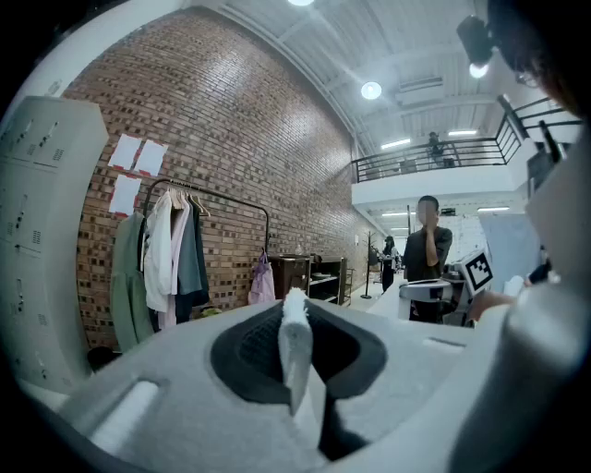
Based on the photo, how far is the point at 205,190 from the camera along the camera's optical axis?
0.945 metres

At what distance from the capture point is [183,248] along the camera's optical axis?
0.644 m

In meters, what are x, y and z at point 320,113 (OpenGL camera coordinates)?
(0.611, 2.951, -2.732)

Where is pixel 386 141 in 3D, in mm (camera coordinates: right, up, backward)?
(3695, 3780, -4474)

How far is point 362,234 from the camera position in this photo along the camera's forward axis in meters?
4.518

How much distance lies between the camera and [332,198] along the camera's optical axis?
9.497ft

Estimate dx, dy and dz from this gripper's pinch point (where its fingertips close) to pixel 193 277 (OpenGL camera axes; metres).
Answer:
(-0.590, -0.193, -0.563)

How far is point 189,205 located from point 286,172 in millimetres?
1476

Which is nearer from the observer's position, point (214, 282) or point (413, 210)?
point (214, 282)

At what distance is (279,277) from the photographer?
4.437 ft

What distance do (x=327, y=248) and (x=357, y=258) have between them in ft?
6.530

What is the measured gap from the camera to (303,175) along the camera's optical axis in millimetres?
2169

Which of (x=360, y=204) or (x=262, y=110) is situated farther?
(x=360, y=204)

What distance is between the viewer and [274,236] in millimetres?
1733

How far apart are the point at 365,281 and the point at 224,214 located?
5.344 meters

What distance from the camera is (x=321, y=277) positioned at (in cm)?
176.1

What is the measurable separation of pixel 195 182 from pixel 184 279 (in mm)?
878

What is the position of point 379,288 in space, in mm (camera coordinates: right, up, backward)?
(2705, -1749, -3920)

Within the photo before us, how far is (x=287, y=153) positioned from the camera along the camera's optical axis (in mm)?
1909

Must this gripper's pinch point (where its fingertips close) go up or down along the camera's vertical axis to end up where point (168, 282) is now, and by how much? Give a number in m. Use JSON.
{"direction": "down", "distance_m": 0.194}

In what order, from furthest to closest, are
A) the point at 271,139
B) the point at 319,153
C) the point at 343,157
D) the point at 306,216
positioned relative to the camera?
the point at 343,157 → the point at 319,153 → the point at 306,216 → the point at 271,139

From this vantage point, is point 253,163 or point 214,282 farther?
point 253,163

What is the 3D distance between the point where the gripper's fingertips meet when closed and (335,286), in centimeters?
212.3

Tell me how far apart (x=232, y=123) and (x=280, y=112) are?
975 millimetres

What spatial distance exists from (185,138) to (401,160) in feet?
15.668

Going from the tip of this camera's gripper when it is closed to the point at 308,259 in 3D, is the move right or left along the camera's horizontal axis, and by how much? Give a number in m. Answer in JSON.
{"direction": "right", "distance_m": 0.134}

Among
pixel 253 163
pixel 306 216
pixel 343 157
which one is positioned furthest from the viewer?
pixel 343 157
